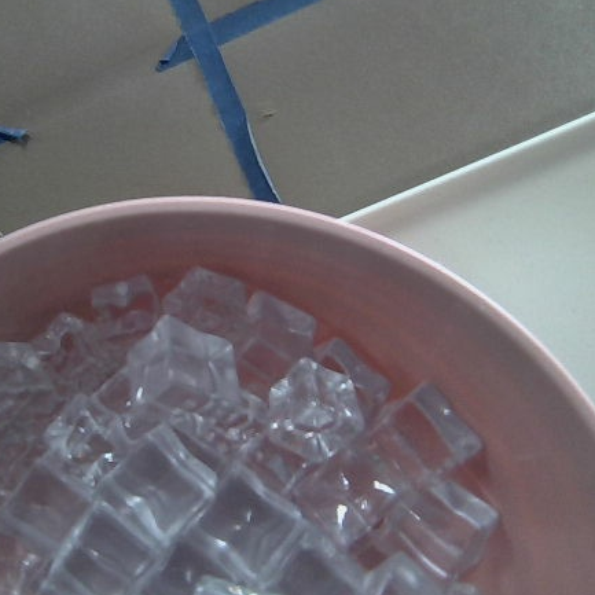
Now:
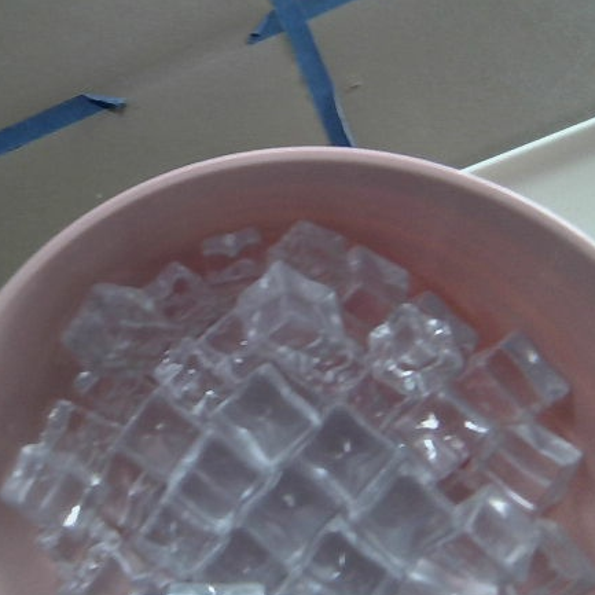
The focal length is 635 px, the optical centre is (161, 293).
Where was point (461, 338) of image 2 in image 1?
[373, 388]
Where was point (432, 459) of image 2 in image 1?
[339, 524]
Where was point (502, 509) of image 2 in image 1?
[412, 579]
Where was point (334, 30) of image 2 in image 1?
[246, 56]
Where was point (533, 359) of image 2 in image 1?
[445, 411]
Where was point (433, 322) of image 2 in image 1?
[335, 377]
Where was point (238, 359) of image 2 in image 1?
[127, 422]
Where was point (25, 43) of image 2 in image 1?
out of view
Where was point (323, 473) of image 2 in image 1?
[222, 545]
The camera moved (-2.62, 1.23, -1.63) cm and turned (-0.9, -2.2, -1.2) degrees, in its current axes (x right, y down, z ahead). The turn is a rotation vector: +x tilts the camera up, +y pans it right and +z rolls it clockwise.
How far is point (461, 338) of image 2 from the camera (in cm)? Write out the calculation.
Same point in image 1: (373, 388)
Lens distortion: small
Without the rotation = (373, 388) rotated by (0.9, 2.2, 1.2) degrees = (398, 384)
Shift in x = 398 - 461 = -63 px
Pixels from centre = 398 - 161 = 237 px
Depth = (focal length × move right - pixels from centre × move ahead) / shift = (635 × (-2.62) - 237 × (-1.63)) / (-63) = (-1663.7 - (-386.31)) / (-63) = -1277.39 / (-63) = 20.3 cm
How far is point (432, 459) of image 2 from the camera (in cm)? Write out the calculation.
Same point in image 1: (339, 524)
Lens distortion: small
Without the rotation = (339, 524) rotated by (0.9, 2.2, 1.2) degrees = (360, 519)
Shift in x = 360 - 432 = -72 px
Pixels from centre = 360 - 161 = 199 px
Depth = (focal length × move right - pixels from centre × move ahead) / shift = (635 × (-2.62) - 199 × (-1.63)) / (-72) = (-1663.7 - (-324.37)) / (-72) = -1339.33 / (-72) = 18.6 cm
